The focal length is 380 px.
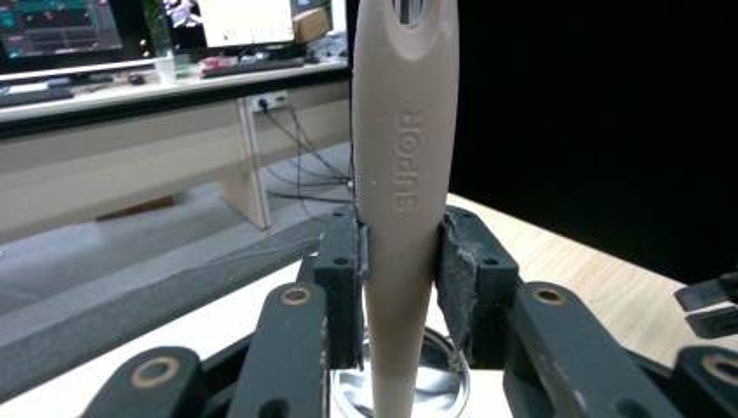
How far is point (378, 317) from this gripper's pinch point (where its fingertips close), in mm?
27

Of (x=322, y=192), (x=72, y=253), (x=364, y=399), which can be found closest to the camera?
(x=364, y=399)

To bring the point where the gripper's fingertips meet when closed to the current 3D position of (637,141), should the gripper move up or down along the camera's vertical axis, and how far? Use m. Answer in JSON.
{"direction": "up", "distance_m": 0.111}

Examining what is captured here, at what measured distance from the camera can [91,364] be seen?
0.433 metres

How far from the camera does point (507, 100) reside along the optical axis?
2.383ft

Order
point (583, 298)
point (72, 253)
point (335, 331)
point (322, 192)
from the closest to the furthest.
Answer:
1. point (335, 331)
2. point (583, 298)
3. point (72, 253)
4. point (322, 192)

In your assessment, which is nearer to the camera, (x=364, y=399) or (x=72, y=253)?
(x=364, y=399)

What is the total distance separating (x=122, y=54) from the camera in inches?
62.13

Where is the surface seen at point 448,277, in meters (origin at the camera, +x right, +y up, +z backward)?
(0.020, -0.017, -0.095)

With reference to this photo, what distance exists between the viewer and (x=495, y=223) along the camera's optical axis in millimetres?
691

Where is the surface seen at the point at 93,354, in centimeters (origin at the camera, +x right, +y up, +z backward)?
(-90.9, -47.8, -123.3)

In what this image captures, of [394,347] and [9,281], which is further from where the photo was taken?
[9,281]

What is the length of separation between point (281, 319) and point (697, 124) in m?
0.665

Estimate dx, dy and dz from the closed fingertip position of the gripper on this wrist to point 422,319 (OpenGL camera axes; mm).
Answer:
(8, -28, -8)

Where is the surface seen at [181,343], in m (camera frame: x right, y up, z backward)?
(-0.227, -0.163, -0.454)

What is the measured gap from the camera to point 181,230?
6.202 feet

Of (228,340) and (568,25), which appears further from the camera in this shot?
(568,25)

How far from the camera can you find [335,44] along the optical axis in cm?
203.5

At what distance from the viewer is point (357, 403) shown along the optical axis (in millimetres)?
382

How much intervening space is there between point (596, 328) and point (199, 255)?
1847 millimetres

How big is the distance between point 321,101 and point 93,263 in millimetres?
1261

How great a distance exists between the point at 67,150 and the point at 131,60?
0.558 m

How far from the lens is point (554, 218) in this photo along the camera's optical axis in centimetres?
71.1

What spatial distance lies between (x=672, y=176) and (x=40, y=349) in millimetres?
1772

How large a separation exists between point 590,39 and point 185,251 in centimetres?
171.5

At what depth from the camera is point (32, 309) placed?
1.418 meters

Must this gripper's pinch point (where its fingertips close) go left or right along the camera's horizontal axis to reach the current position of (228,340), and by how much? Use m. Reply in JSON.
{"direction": "left", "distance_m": 0.181}
